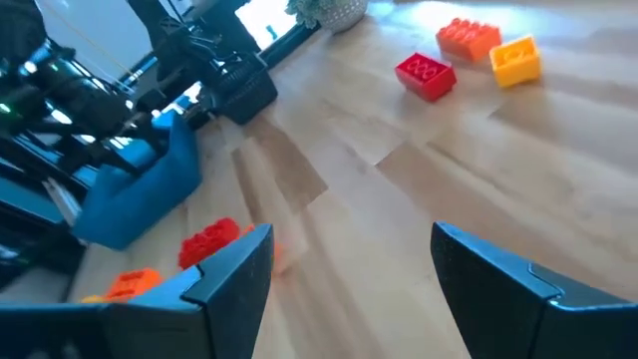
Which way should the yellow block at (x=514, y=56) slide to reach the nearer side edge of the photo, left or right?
right
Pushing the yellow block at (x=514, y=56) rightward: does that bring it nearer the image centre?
no
